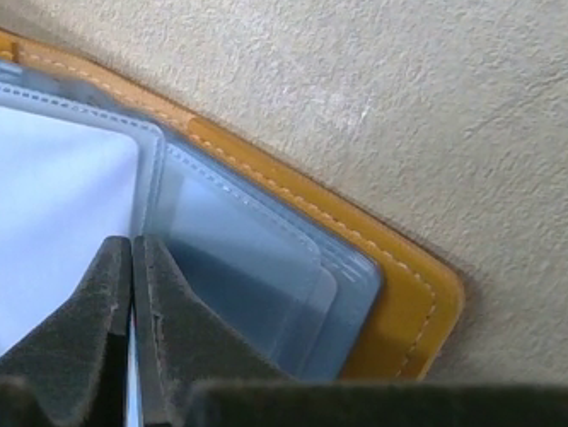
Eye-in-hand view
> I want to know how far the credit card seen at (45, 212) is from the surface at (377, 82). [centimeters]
Straight line: 7.1 cm.
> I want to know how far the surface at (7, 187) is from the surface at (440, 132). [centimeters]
Straight line: 8.4 cm.
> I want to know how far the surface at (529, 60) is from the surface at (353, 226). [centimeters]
Straight line: 3.7 cm.
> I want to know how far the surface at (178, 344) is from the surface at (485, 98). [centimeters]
Straight line: 5.8 cm.
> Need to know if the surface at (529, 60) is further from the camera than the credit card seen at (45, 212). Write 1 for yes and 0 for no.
0
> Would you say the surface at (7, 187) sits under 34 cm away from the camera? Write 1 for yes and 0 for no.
1
